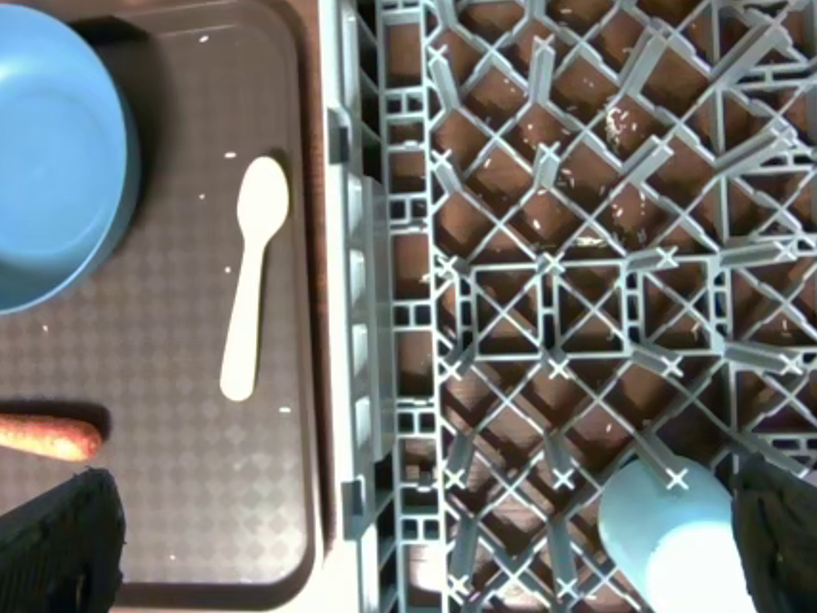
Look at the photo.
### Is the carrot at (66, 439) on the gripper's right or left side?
Left.

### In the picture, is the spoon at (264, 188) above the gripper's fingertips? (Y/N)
Y.

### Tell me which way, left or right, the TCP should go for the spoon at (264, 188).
Left.

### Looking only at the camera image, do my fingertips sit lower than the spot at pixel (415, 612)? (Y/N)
N.

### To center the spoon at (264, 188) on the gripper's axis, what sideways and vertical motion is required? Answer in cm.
10.1 centimetres to the left, 3.7 centimetres down.

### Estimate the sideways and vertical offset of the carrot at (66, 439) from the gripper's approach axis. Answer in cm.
23.6 centimetres to the left, 19.2 centimetres down.

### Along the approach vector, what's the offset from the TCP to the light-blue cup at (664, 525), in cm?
14.5 centimetres.

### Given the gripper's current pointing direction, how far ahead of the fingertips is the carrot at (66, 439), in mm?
263 millimetres.

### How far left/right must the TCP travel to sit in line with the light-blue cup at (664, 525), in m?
0.115 metres to the right.

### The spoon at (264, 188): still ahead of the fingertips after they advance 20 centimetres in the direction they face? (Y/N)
Y.

